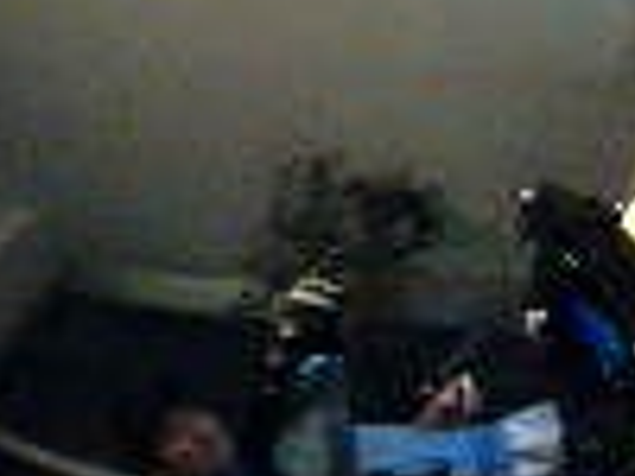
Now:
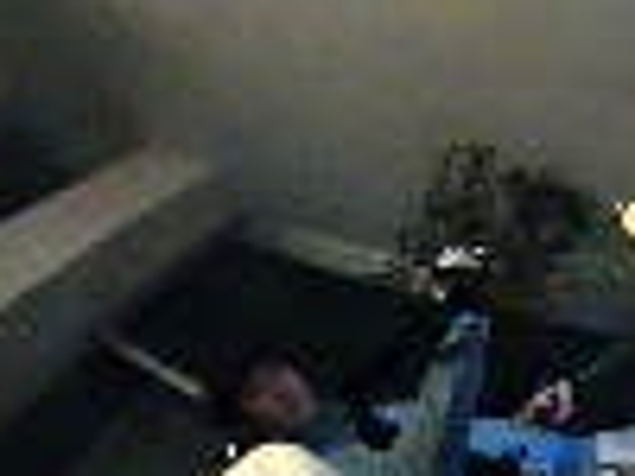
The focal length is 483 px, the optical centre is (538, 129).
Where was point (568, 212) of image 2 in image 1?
[413, 213]
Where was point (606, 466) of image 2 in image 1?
[518, 454]
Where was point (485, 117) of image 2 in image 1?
[332, 126]
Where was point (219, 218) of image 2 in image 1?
[52, 268]
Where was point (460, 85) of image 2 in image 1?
[294, 95]
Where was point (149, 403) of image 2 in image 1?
out of view
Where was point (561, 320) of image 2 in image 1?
[413, 320]
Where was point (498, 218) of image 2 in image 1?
[347, 229]
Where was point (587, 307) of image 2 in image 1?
[437, 304]
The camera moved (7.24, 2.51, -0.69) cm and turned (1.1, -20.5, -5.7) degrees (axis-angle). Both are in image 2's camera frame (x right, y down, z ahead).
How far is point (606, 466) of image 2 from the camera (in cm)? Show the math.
In image 1: (518, 454)
Lens distortion: too large to triangulate
Depth ≈ 81.7 cm
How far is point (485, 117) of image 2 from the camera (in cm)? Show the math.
In image 1: (332, 126)
Lens distortion: too large to triangulate
Depth ≈ 220.1 cm
